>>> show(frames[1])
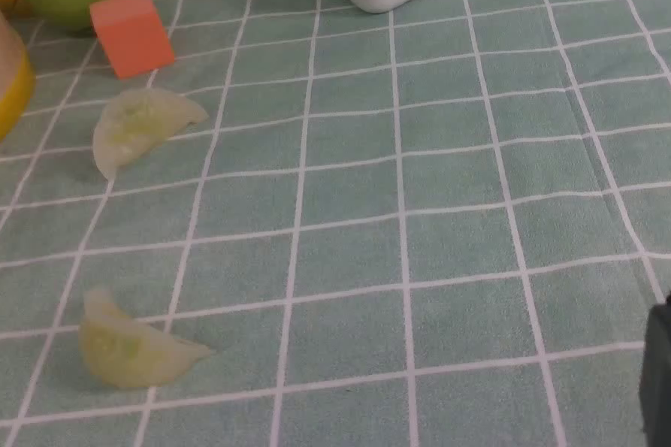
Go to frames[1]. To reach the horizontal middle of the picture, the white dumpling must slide right.
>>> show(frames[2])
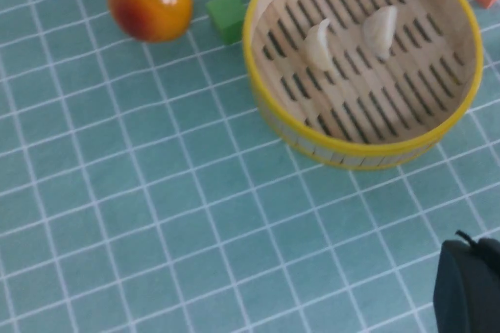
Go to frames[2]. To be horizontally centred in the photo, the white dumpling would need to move left.
